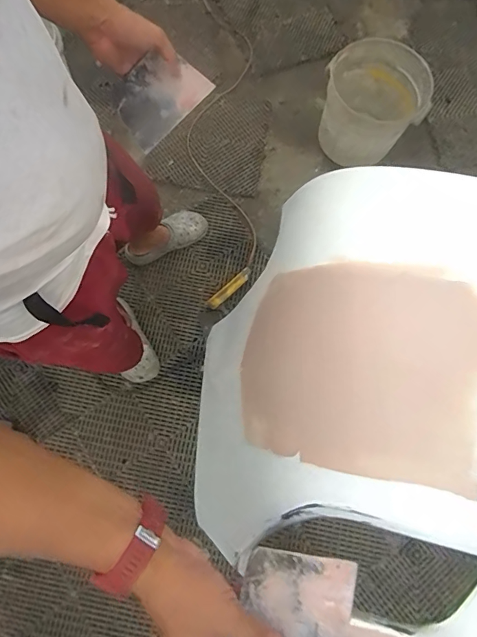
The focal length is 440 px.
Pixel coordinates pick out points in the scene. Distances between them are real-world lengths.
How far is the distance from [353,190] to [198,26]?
4.949 feet

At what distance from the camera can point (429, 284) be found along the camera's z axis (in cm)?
42.1

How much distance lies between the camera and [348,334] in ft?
1.518

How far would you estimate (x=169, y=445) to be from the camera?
4.372ft

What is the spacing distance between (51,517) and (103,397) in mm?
1062

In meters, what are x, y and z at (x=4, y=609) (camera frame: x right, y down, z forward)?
(-0.642, 0.793, 1.245)

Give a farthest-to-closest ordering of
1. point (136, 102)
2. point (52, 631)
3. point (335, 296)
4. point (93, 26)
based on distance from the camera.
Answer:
point (52, 631) > point (136, 102) > point (93, 26) > point (335, 296)

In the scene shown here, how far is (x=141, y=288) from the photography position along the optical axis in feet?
4.745

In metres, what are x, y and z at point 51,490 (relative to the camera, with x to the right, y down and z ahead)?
(-0.150, 0.137, 0.359)

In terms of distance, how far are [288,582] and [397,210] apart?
429 millimetres

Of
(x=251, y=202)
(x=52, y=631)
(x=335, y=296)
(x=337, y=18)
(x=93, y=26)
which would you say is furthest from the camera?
(x=337, y=18)

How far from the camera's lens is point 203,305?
143.8 centimetres

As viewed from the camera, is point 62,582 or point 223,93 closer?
point 62,582

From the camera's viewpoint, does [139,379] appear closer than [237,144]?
Yes

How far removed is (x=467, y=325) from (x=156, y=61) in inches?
21.68

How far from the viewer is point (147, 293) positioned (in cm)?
144.4

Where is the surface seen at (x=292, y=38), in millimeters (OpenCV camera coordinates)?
(214, -1117, 1669)

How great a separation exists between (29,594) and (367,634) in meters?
1.196

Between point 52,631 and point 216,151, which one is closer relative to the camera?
point 52,631

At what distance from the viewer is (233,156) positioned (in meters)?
1.565

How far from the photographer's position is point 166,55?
1.895 ft

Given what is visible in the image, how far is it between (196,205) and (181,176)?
0.120 meters

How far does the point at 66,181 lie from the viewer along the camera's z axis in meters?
0.382
